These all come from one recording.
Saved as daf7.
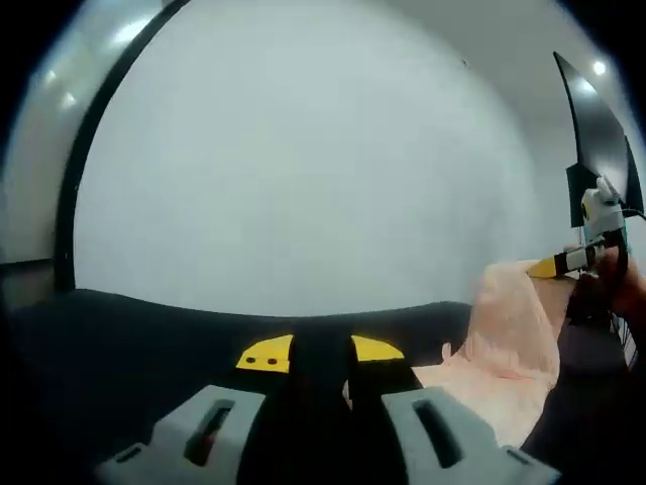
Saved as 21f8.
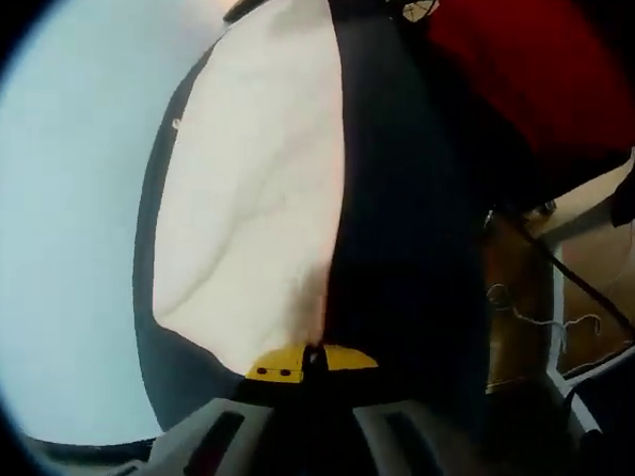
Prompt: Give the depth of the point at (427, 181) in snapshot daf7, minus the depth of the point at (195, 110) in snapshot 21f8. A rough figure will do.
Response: 32 cm.

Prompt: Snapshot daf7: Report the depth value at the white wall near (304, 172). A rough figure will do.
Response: 48 cm.

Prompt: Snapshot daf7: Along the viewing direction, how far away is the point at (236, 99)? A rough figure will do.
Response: 40 cm.

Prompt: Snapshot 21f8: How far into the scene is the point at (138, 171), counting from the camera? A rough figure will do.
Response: 50 cm.

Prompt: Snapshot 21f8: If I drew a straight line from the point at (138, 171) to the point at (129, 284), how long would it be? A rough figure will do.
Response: 33 cm.

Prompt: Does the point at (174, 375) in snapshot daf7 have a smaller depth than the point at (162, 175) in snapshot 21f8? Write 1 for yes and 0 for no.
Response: 1

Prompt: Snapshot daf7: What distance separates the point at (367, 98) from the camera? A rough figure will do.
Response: 54 cm.

